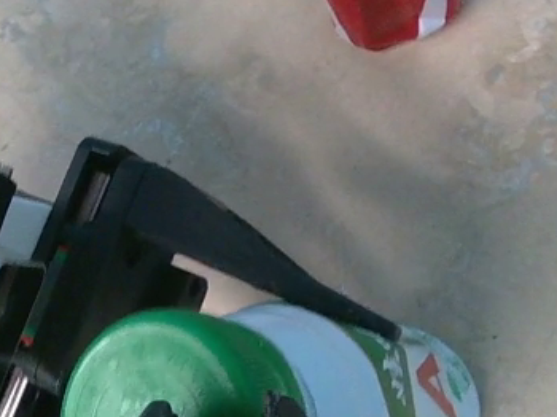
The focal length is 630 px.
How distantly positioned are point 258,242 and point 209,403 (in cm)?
7.8

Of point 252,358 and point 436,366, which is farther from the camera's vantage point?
point 436,366

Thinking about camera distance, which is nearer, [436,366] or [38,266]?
[38,266]

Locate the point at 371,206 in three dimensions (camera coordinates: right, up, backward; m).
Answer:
(0.045, 0.001, -0.312)

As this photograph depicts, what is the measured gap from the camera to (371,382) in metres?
0.141

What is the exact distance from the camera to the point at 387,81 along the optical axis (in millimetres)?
327

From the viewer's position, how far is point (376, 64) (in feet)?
1.088

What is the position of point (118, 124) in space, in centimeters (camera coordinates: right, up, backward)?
(-9.9, 5.2, -38.0)

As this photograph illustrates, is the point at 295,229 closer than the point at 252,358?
No

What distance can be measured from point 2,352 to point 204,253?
6.0 cm

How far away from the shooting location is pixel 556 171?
0.288 m

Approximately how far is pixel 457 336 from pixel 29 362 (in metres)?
0.188

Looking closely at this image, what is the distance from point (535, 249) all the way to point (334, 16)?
0.142 meters

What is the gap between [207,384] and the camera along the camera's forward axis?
0.095 meters

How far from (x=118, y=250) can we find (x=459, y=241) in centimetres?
17.6

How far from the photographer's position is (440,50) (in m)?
0.322

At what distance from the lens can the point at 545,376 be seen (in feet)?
0.876

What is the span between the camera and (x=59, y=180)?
38.4 centimetres

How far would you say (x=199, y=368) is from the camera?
0.317 ft

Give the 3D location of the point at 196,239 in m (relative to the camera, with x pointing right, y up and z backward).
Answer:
(-0.023, -0.009, -0.170)

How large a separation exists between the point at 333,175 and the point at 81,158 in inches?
6.53

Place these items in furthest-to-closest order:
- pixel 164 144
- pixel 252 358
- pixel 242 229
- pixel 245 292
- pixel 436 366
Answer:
pixel 164 144 > pixel 245 292 > pixel 436 366 > pixel 242 229 > pixel 252 358

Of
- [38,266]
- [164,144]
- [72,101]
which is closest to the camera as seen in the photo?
[38,266]
